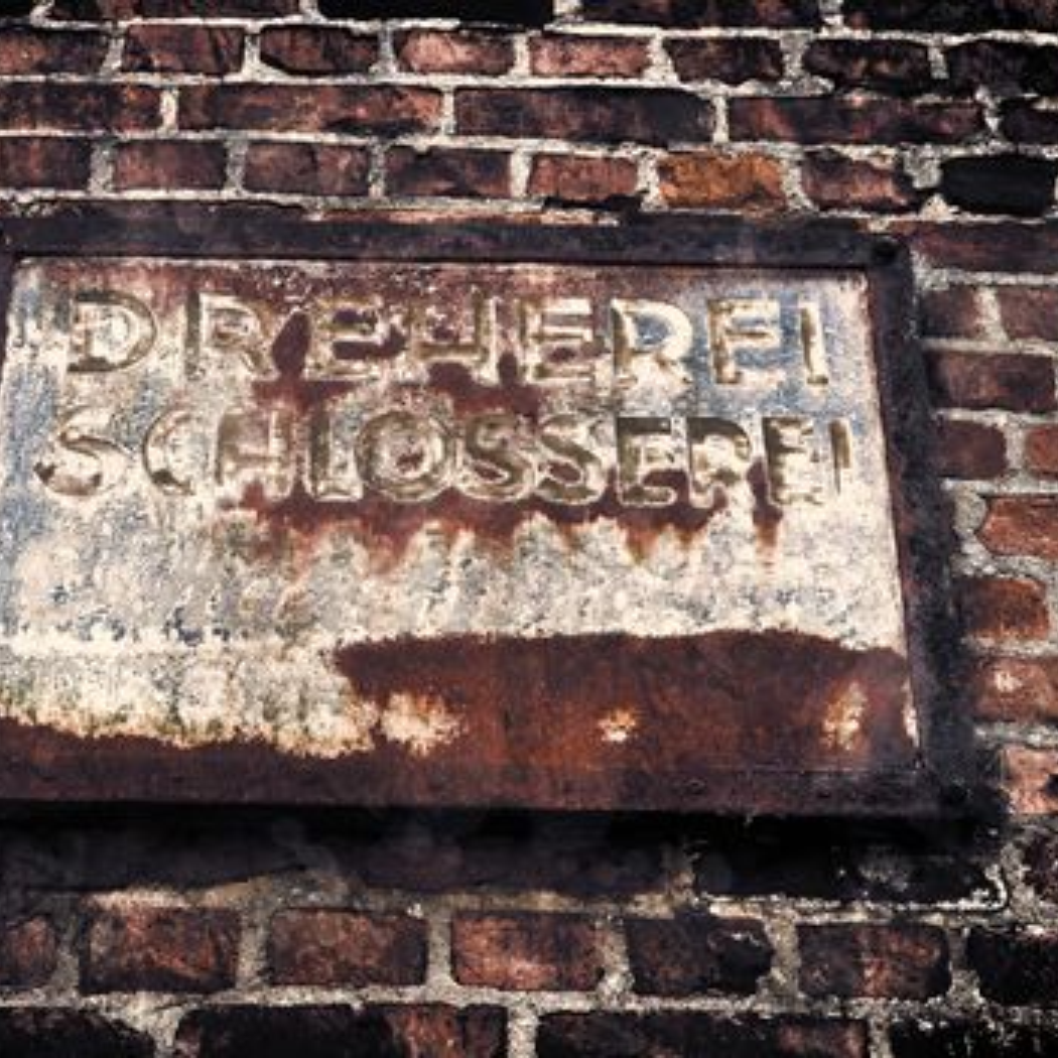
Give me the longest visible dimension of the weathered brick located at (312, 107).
approx. 0.24 m

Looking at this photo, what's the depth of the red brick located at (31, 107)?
approx. 2.06 m

